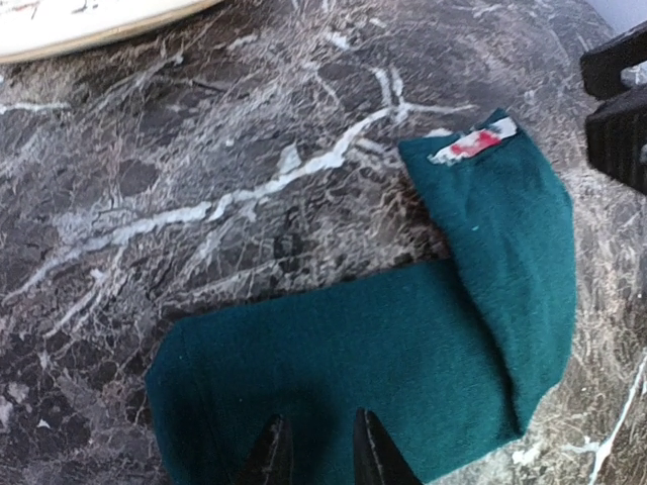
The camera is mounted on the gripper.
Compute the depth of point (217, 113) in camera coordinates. 130 mm
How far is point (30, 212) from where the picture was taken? 107 mm
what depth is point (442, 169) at 119 mm
